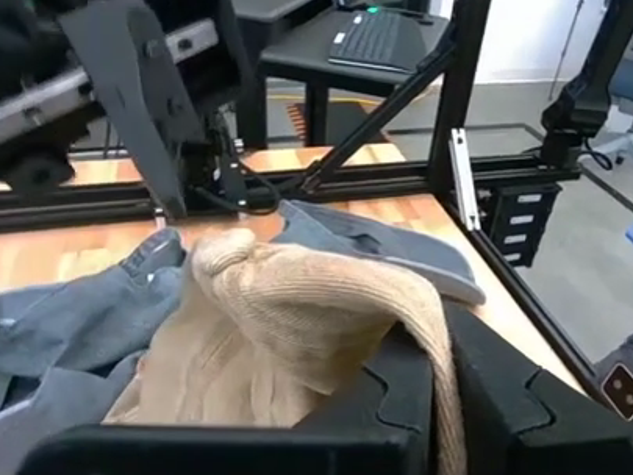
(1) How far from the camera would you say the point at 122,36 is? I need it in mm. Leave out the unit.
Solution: 178
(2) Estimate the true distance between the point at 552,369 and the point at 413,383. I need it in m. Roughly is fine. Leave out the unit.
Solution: 0.53
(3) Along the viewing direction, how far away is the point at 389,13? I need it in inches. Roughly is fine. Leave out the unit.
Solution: 56
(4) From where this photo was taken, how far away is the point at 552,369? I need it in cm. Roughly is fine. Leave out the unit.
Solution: 52
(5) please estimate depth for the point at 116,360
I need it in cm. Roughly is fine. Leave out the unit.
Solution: 47
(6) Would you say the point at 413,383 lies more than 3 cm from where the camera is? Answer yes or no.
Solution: yes
